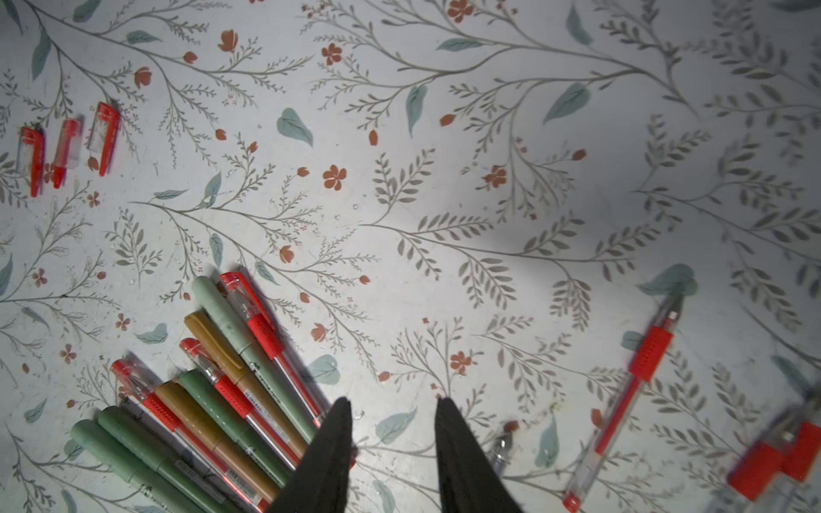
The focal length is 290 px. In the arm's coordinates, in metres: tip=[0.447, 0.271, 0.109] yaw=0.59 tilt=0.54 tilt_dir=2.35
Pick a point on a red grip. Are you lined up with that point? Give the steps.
Red grip: pixel (226, 389)
Where the gripper would land: (415, 345)
Error right in the image ≈ -0.127 m
Error up in the image ≈ -0.030 m
Image right, in the arm's axes = (cos(yaw), sin(yaw)) = (cos(0.59), sin(0.59)) = (0.831, 0.556)
Image up, in the arm's axes = (-sin(yaw), cos(yaw)) = (-0.556, 0.831)
Move = error right · image right + error up · image up = -0.127 · (0.831, 0.556) + (-0.030) · (-0.556, 0.831) = (-0.089, -0.096) m
Target = tip + move = (0.447, 0.271) + (-0.089, -0.096) = (0.358, 0.175) m
Distance to move = √((-0.089)² + (-0.096)²) = 0.131 m
Lined up (within 0.02 m)? 0.131 ≥ 0.02, so no
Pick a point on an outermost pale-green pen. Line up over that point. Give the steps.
Outermost pale-green pen: pixel (223, 316)
Where the gripper would land: (415, 345)
Error right in the image ≈ -0.131 m
Error up in the image ≈ 0.015 m
Image right, in the arm's axes = (cos(yaw), sin(yaw)) = (cos(0.59), sin(0.59)) = (0.831, 0.556)
Image up, in the arm's axes = (-sin(yaw), cos(yaw)) = (-0.556, 0.831)
Move = error right · image right + error up · image up = -0.131 · (0.831, 0.556) + 0.015 · (-0.556, 0.831) = (-0.117, -0.060) m
Target = tip + move = (0.447, 0.271) + (-0.117, -0.060) = (0.330, 0.211) m
Distance to move = √((-0.117)² + (-0.060)²) = 0.131 m
Lined up before moving (within 0.02 m)? 0.131 ≥ 0.02, so no
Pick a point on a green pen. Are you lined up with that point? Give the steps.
Green pen: pixel (115, 421)
Where the gripper would land: (415, 345)
Error right in the image ≈ -0.214 m
Error up in the image ≈ -0.058 m
Image right, in the arm's axes = (cos(yaw), sin(yaw)) = (cos(0.59), sin(0.59)) = (0.831, 0.556)
Image up, in the arm's axes = (-sin(yaw), cos(yaw)) = (-0.556, 0.831)
Move = error right · image right + error up · image up = -0.214 · (0.831, 0.556) + (-0.058) · (-0.556, 0.831) = (-0.146, -0.167) m
Target = tip + move = (0.447, 0.271) + (-0.146, -0.167) = (0.301, 0.104) m
Distance to move = √((-0.146)² + (-0.167)²) = 0.222 m
Lined up (within 0.02 m)? 0.222 ≥ 0.02, so no
